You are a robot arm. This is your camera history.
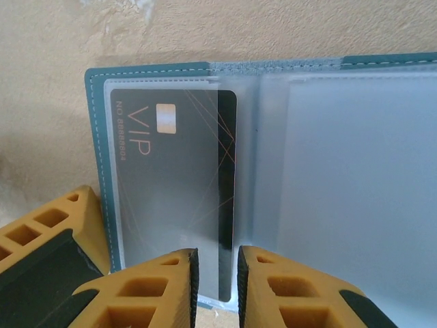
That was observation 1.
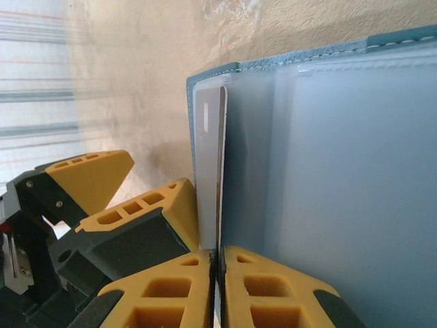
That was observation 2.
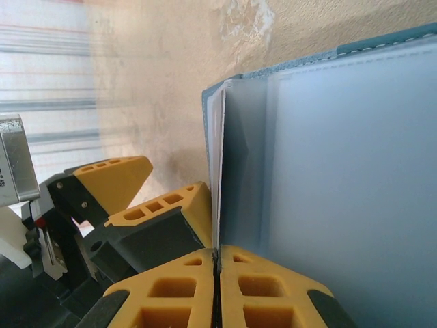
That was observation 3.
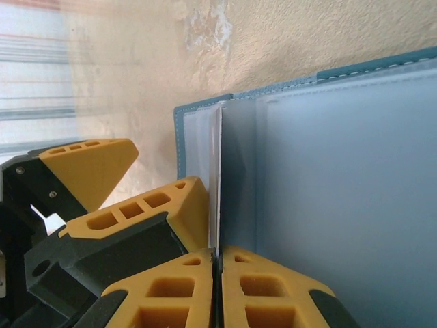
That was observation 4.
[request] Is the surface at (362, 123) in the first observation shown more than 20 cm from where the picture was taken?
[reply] No
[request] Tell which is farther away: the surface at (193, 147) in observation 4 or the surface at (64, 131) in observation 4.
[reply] Of the surface at (193, 147) in observation 4 and the surface at (64, 131) in observation 4, the more distant from the viewpoint is the surface at (64, 131) in observation 4.
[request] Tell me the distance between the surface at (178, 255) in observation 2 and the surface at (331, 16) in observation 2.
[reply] The 3D distance between the surface at (178, 255) in observation 2 and the surface at (331, 16) in observation 2 comes to 11.7 cm.
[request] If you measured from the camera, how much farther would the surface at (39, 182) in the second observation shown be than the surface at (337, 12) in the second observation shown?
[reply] The surface at (39, 182) in the second observation shown sits deeper in the scene than the surface at (337, 12) in the second observation shown, by 12.3 cm.
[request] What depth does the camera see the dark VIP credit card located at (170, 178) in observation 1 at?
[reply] The dark VIP credit card located at (170, 178) in observation 1 sits 10.7 cm from the camera.
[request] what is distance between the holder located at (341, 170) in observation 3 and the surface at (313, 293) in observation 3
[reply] The distance separating the holder located at (341, 170) in observation 3 and the surface at (313, 293) in observation 3 is roughly 4.0 cm.
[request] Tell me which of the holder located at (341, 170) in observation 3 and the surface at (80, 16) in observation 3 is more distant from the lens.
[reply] Between the holder located at (341, 170) in observation 3 and the surface at (80, 16) in observation 3, the more distant from the lens is the surface at (80, 16) in observation 3.
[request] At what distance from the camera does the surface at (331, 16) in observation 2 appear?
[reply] Measured from the camera, the surface at (331, 16) in observation 2 is 7.6 cm away.
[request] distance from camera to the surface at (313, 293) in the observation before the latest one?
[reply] The camera sees the surface at (313, 293) in the observation before the latest one at a depth of 6.2 cm.
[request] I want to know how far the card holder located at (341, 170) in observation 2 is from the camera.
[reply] The depth of the card holder located at (341, 170) in observation 2 is 8.0 cm.
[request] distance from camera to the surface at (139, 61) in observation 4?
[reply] The picture puts the surface at (139, 61) in observation 4 at a depth of 20.5 cm.
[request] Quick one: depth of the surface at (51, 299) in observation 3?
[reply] From where the picture was taken, the surface at (51, 299) in observation 3 is about 15.0 cm away.
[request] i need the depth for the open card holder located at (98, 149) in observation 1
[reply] The open card holder located at (98, 149) in observation 1 lies at roughly 12.0 cm from the camera.
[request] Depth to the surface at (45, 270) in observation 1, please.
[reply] The surface at (45, 270) in observation 1 lies at roughly 8.9 cm from the camera.
